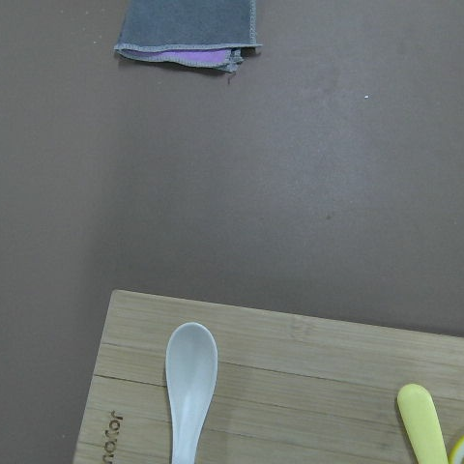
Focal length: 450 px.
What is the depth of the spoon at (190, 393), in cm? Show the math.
Real span ≈ 3.0 cm
Opposite edges: (168, 393), (213, 393)
Apparent span = 213 - 168 = 45 px
Distance = focal length × real span / apparent span = 450 × 3.0 / 45 = 30.0 cm
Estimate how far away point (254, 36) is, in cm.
42.9
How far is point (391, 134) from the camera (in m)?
0.389
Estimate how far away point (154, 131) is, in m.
0.407
